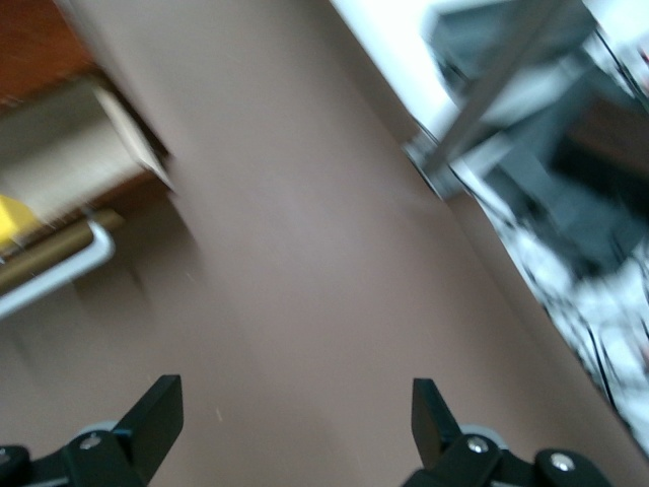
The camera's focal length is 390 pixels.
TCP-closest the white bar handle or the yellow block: white bar handle
